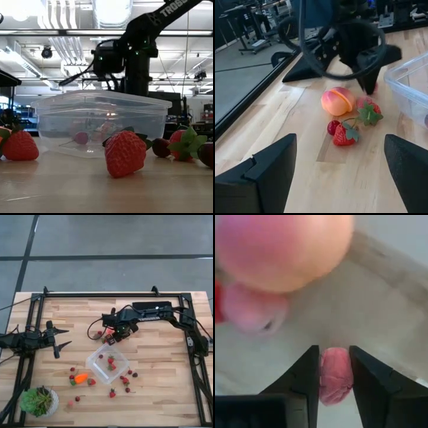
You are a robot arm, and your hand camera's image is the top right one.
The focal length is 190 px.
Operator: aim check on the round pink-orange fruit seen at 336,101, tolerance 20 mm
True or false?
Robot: False
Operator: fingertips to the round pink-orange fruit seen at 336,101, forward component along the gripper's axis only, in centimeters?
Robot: 22.1
